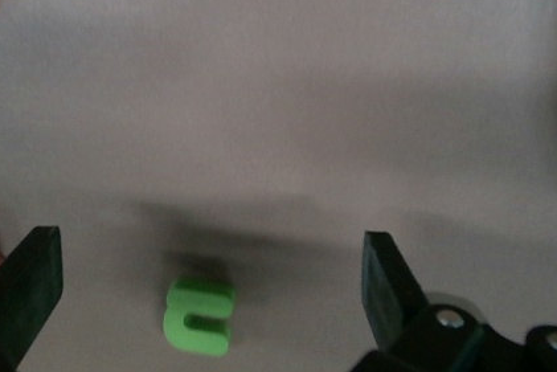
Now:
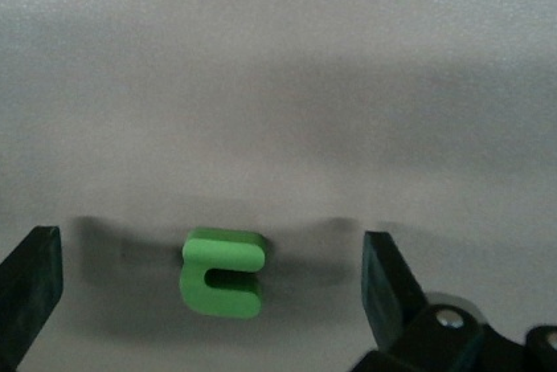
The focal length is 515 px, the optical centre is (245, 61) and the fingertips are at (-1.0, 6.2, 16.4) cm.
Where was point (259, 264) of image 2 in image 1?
[229, 310]
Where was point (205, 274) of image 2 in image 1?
[184, 318]
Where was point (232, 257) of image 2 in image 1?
[206, 305]
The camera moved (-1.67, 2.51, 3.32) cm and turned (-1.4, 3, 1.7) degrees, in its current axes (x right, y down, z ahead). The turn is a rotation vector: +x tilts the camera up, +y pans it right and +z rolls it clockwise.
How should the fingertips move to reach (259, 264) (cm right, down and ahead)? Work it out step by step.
Match in image 1: (229, 310)
Lens distortion: small
With the camera's turn undone = (229, 310) rotated by (1.4, -3, -1.7) degrees = (209, 296)
Shift in x = 209 - 259 = -50 px
Pixels from centre = 209 - 245 = -36 px
Depth = (focal length * move right - pixels from centre * move ahead) / shift = (515 * (-1.67) - (-36) * 3.32) / (-50) = (-860.05 - (-119.52)) / (-50) = -740.53 / (-50) = 14.8 cm
Right of the camera = (x - centre x) * depth / focal length = (259 - 245) * 14.8 / 515 = 0.4 cm
Down from the camera = (y - centre y) * depth / focal length = (264 - 61) * 14.8 / 515 = 5.8 cm
From the fingertips = (right, down, depth) - fingertips = (0.4, 5.8, 14.8) - (-1.0, 6.2, 16.4) = (1.4, -0.4, -1.6) cm
If I closed now, would that point be between the fingertips? yes
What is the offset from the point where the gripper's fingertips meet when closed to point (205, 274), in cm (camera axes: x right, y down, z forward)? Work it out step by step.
Match in image 1: (184, 318)
Lens distortion: small
With the camera's turn undone = (184, 318) rotated by (1.4, -3, -1.7) degrees = (165, 306)
Shift in x = 165 - 205 = -40 px
Pixels from centre = 165 - 245 = -80 px
Depth = (focal length * move right - pixels from centre * move ahead) / shift = (515 * (-1.67) - (-80) * 3.32) / (-40) = (-860.05 - (-265.6)) / (-40) = -594.45 / (-40) = 14.9 cm
Right of the camera = (x - centre x) * depth / focal length = (205 - 245) * 14.9 / 515 = -1.2 cm
Down from the camera = (y - centre y) * depth / focal length = (274 - 61) * 14.9 / 515 = 6.2 cm
From the fingertips = (right, down, depth) - fingertips = (-1.2, 6.2, 14.9) - (-1.0, 6.2, 16.4) = (-0.2, 0.0, -1.5) cm
If I closed now, would that point be between the fingertips? yes
